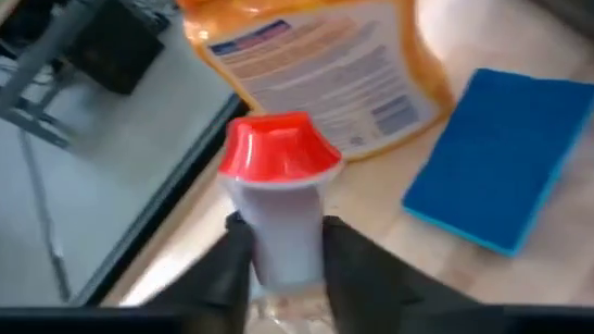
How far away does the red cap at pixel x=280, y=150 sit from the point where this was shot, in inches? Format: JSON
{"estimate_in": 3.5}
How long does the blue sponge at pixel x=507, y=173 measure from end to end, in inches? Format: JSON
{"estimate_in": 4.1}
